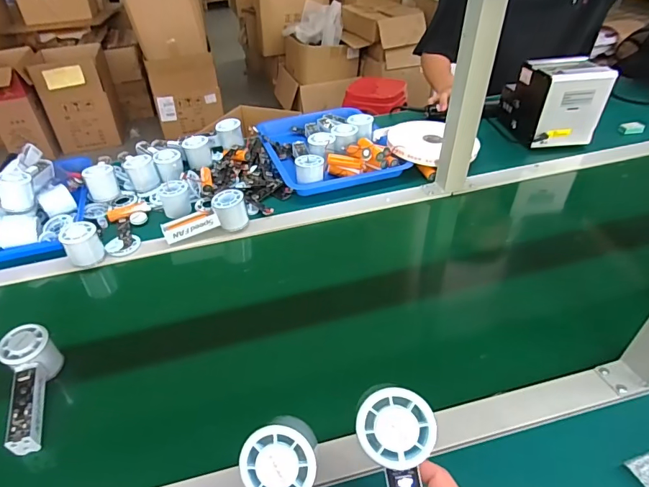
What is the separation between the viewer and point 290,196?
0.836 meters

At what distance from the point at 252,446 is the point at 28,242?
616 mm

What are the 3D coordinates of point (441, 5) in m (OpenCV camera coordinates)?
(0.302, -0.630, 1.226)

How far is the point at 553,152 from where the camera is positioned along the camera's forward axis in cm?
95.2

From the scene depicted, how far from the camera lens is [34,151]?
0.901 meters

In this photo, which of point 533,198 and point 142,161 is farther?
point 533,198

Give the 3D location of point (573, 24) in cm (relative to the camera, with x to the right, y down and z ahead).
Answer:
(61.5, -54.3, 118.2)

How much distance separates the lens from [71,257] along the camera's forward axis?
0.662 m

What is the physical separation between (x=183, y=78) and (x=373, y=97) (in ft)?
4.060

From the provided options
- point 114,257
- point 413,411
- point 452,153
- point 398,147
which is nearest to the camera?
point 413,411

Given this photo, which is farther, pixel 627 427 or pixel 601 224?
pixel 601 224

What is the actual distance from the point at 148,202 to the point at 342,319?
45.9cm

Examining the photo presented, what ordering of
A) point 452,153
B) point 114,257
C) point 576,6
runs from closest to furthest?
point 114,257, point 452,153, point 576,6

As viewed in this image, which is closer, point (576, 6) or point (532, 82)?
point (532, 82)

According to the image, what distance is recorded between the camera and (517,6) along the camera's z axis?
3.856 feet

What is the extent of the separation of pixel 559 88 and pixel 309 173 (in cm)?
50.0

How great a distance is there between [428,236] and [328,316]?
0.342 m

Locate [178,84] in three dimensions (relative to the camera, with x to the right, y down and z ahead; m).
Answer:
(-0.916, -0.969, 2.615)

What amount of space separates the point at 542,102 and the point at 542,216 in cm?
27.1

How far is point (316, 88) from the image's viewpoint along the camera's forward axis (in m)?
2.635

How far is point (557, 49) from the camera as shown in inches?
47.82

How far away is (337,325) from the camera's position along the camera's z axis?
616 mm

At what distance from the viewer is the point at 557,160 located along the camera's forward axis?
3.102ft
